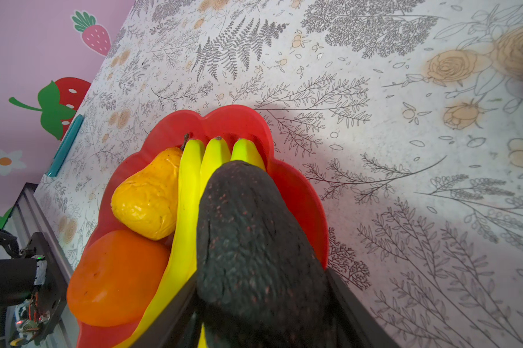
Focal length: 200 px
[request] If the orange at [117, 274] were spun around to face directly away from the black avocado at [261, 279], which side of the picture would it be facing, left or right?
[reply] Left.
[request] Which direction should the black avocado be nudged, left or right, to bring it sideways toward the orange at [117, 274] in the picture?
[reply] Left.
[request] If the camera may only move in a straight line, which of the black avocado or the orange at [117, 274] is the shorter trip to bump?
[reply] The black avocado.
